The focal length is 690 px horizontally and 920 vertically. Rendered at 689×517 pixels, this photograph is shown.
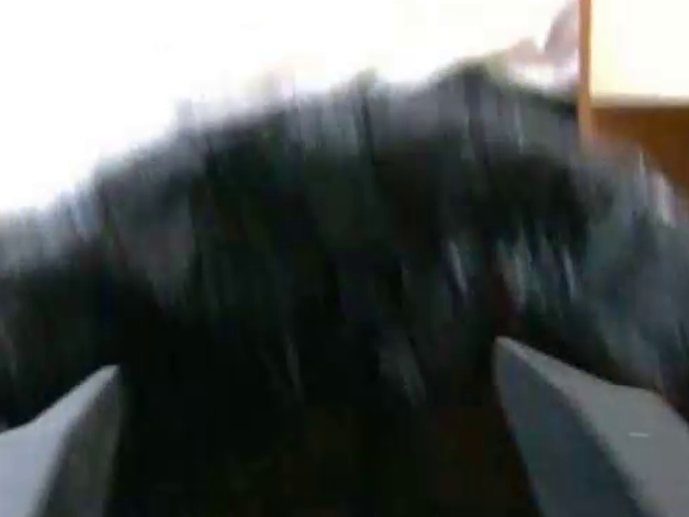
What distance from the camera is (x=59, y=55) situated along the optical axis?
47.0cm

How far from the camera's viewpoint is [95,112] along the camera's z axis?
1.634 ft

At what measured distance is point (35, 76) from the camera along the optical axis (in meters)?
0.461

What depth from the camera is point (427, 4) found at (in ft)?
2.215

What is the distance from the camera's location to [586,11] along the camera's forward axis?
800 millimetres

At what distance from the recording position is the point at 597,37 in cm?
79.7

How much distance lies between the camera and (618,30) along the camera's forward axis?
2.548 feet

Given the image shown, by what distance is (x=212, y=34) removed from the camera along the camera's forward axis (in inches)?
21.47

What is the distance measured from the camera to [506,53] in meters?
0.770
